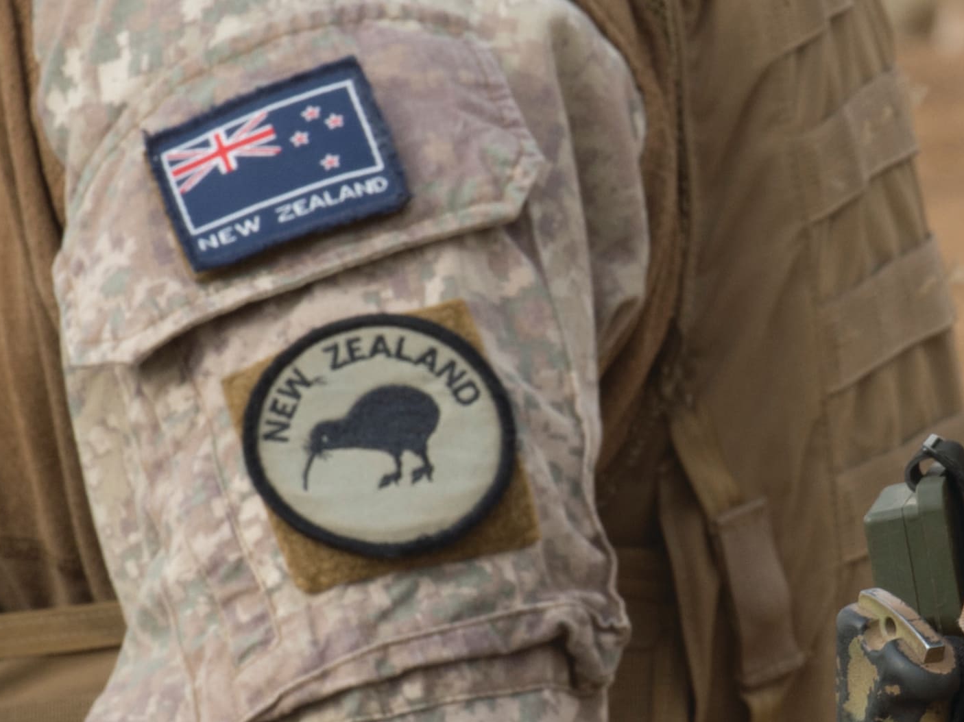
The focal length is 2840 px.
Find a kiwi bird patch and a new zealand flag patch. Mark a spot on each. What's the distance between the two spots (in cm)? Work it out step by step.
Kiwi bird patch: at (379, 437), depth ~ 86.5 cm
New zealand flag patch: at (278, 166), depth ~ 88.2 cm
Difference across the image ~ 9.0 cm
Depth difference = 88.2 - 86.5 = 1.7 cm
Total distance = sqrt(difference across the image**2 + depth difference**2) = sqrt(9.0**2 + 1.7**2) = 9.2 cm
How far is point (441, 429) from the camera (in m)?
0.865
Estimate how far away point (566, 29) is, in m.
0.934
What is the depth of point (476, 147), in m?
0.886
